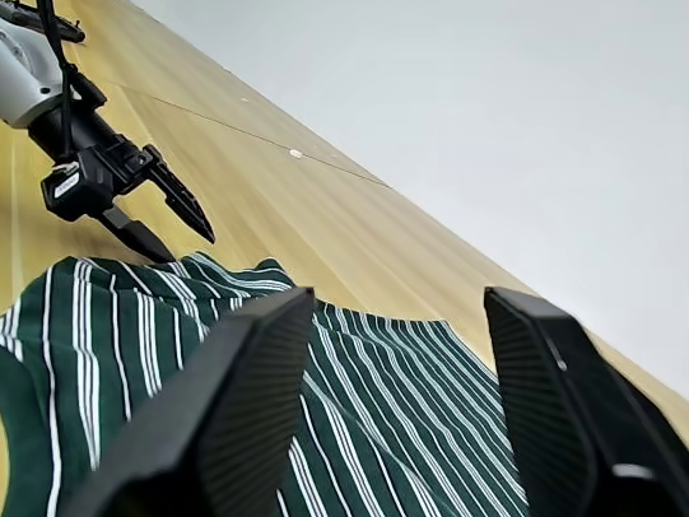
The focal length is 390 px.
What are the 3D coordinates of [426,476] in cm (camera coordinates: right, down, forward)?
(5.6, 15.0, 26.0)

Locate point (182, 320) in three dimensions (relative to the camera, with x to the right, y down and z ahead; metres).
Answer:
(-0.113, 0.043, 0.277)

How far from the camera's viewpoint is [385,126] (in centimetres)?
95.0

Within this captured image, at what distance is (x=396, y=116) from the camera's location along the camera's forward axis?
0.93 metres

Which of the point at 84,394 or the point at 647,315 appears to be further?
the point at 647,315

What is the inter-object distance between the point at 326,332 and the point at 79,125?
252 millimetres

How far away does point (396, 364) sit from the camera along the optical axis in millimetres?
365

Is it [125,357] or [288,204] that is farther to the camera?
[288,204]

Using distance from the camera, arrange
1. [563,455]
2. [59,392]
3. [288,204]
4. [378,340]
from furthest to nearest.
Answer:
1. [288,204]
2. [378,340]
3. [59,392]
4. [563,455]

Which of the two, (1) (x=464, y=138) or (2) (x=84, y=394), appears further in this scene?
(1) (x=464, y=138)

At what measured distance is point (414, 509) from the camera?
23.0 cm

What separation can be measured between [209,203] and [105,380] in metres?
0.29

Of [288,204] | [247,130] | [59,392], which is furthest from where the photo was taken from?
[247,130]

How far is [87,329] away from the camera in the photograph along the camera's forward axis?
0.24m

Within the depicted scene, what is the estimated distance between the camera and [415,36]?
2.910 feet

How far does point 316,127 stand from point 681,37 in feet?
2.62

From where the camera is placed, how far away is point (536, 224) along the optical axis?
0.75 m

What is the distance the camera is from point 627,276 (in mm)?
665

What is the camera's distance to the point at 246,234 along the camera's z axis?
1.487ft

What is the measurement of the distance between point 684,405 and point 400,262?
0.52m

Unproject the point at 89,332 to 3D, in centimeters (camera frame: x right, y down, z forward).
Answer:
(-15.1, 4.4, 23.8)

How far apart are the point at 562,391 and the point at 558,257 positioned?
2.526 feet

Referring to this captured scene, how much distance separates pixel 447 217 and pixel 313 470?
71.8 centimetres
